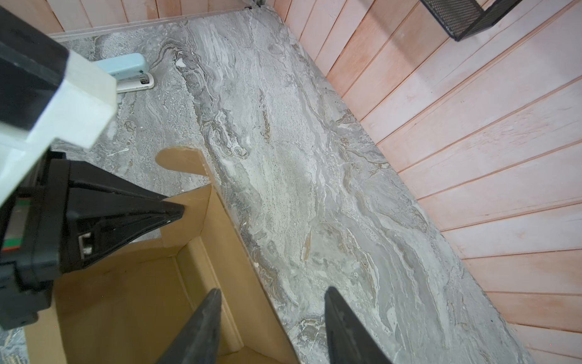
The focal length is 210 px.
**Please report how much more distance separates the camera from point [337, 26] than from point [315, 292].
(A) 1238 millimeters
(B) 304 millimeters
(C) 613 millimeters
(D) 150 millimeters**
(D)

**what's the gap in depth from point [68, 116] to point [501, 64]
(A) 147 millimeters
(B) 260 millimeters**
(B)

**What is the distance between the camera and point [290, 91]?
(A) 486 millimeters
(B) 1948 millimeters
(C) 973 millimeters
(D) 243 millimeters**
(A)

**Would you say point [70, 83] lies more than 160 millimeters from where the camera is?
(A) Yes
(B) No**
(B)

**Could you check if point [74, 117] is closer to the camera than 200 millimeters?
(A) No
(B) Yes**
(B)

